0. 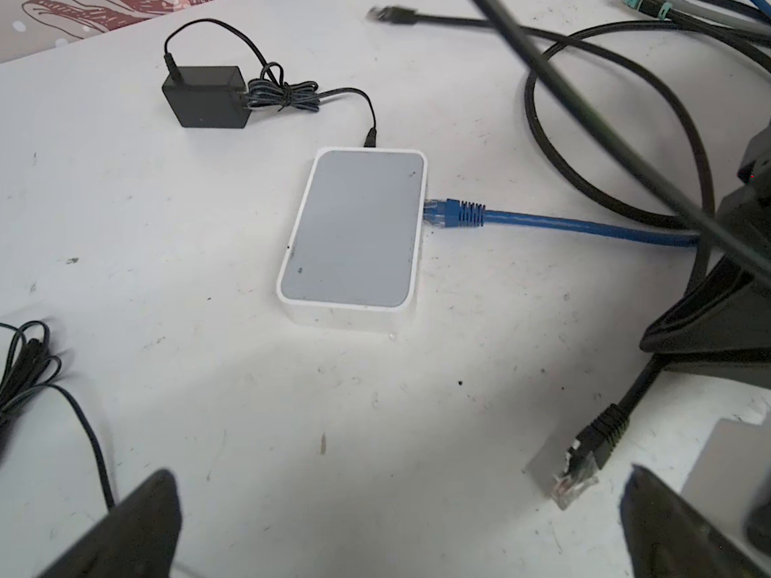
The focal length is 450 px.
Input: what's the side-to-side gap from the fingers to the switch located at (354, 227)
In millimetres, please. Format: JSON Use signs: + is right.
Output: {"right_mm": -20}
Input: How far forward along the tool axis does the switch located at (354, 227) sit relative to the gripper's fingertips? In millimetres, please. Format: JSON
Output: {"value_mm": 161}
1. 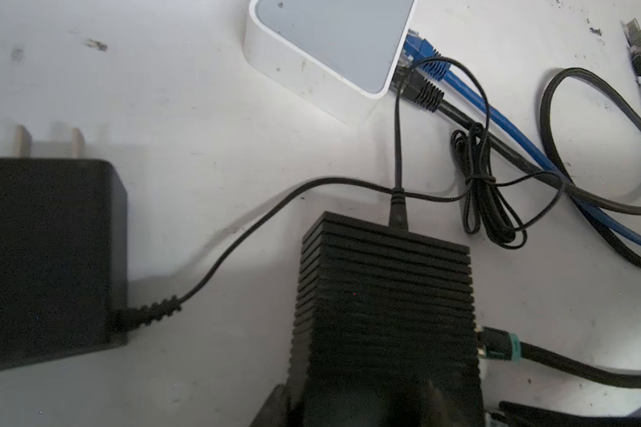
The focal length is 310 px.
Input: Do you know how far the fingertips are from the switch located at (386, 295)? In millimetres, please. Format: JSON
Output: {"value_mm": 32}
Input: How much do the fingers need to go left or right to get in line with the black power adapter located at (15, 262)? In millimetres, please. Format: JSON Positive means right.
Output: {"right_mm": -81}
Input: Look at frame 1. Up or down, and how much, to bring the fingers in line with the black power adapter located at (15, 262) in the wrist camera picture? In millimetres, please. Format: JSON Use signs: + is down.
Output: {"down_mm": -46}
